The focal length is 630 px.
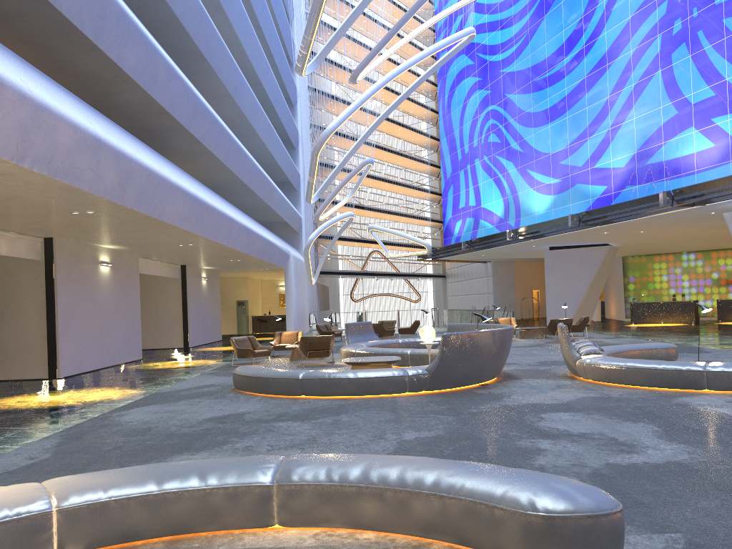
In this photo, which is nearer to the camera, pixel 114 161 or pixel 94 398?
pixel 114 161

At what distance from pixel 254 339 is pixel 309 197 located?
445 inches

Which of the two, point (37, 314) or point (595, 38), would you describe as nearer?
point (37, 314)

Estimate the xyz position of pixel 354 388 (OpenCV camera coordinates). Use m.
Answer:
(-0.18, 1.48, 10.18)

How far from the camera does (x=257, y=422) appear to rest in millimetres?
8411

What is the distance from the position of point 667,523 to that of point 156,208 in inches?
444

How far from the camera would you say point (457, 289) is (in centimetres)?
5567

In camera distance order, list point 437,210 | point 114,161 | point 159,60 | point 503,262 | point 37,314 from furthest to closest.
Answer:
1. point 437,210
2. point 503,262
3. point 37,314
4. point 159,60
5. point 114,161

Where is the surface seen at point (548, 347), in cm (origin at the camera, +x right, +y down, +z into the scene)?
(554, 154, 1921)

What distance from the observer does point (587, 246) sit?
105 ft

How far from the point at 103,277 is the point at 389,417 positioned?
12528 mm

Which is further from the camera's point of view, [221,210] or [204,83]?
[204,83]

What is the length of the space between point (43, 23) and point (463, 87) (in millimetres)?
29616

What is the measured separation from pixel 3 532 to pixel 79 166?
7035 millimetres

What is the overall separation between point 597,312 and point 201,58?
88.7 feet

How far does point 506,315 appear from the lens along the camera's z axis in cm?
4105

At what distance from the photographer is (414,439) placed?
6.98 metres

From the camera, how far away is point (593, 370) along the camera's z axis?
10.8 m

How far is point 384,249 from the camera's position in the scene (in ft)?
131

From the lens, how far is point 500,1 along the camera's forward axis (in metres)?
33.1

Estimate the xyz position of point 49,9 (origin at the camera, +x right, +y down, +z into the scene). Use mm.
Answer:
(-5383, -4876, 10782)

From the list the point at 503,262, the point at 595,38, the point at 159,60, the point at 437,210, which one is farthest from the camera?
the point at 437,210

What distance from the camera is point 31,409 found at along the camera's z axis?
34.4ft
